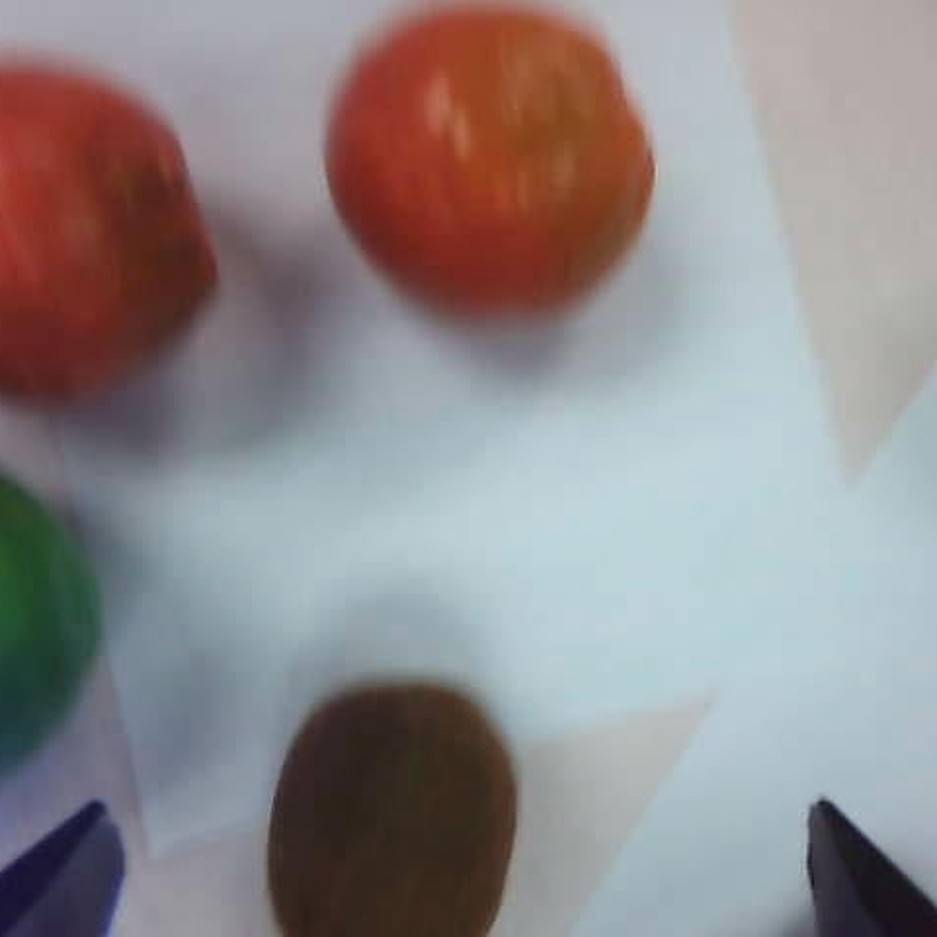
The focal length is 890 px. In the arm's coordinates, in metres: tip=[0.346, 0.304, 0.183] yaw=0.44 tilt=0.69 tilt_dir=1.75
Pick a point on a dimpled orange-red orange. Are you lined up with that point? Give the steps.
Dimpled orange-red orange: pixel (490, 164)
Going straight down, the gripper lands at: (402, 661)
Gap right in the picture ≈ 0.012 m
Gap up in the picture ≈ 0.110 m
Picture right, in the arm's axes = (cos(yaw), sin(yaw)) = (cos(0.44), sin(0.44)) = (0.905, 0.426)
Picture up, in the arm's axes = (-sin(yaw), cos(yaw)) = (-0.426, 0.905)
Move = gap right × picture right + gap up × picture up = 0.012 × (0.905, 0.426) + 0.110 × (-0.426, 0.905) = (-0.036, 0.105) m
New position = tip + move = (0.346, 0.304) + (-0.036, 0.105) = (0.310, 0.409) m
Distance to move = √((-0.036)² + 0.105²) = 0.111 m
Lined up (within 0.02 m)? 0.111 ≥ 0.02, so no
